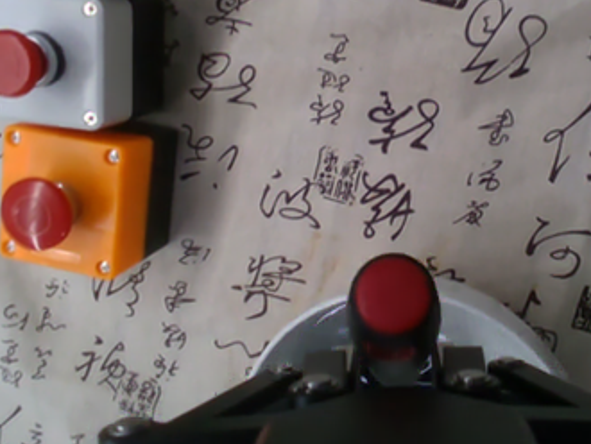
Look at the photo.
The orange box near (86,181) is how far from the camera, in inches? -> Roughly 17.5 in from the viewpoint.
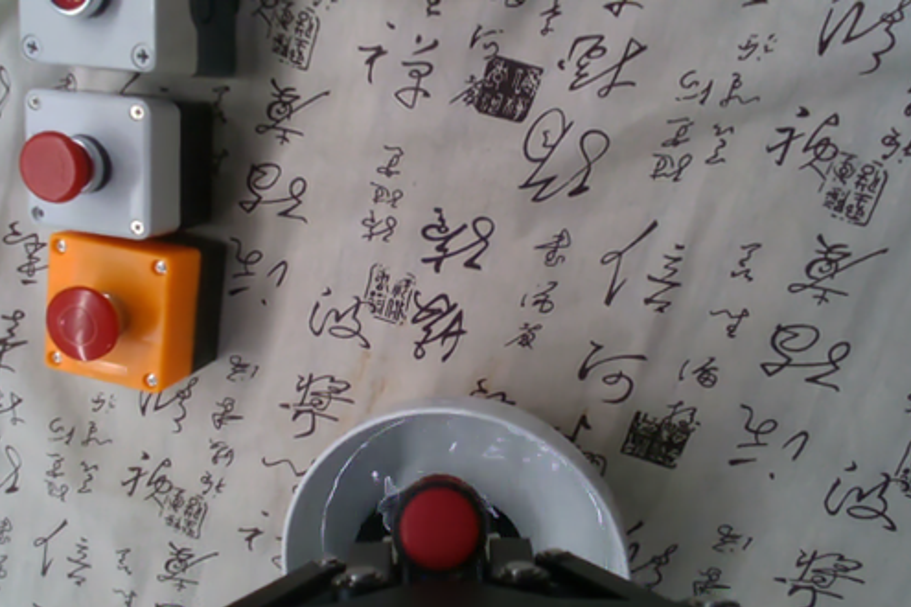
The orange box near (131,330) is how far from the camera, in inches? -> Roughly 17.9 in from the viewpoint.
